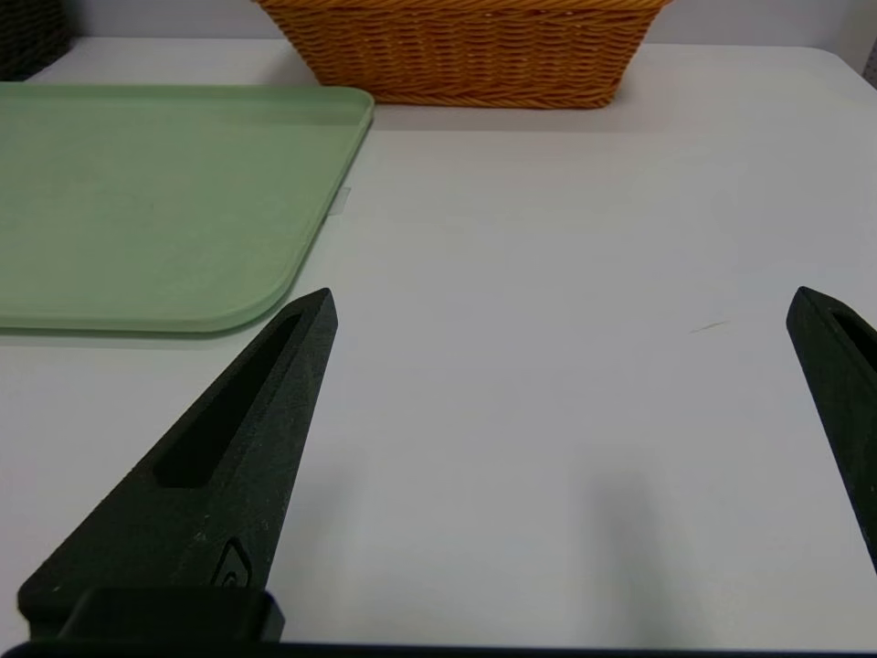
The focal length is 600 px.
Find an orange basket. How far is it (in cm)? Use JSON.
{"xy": [486, 53], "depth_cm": 41.3}
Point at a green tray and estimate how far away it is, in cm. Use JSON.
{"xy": [124, 202], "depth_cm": 34.1}
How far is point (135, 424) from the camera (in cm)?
22.8
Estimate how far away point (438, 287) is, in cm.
29.1
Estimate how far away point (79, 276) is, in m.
0.29
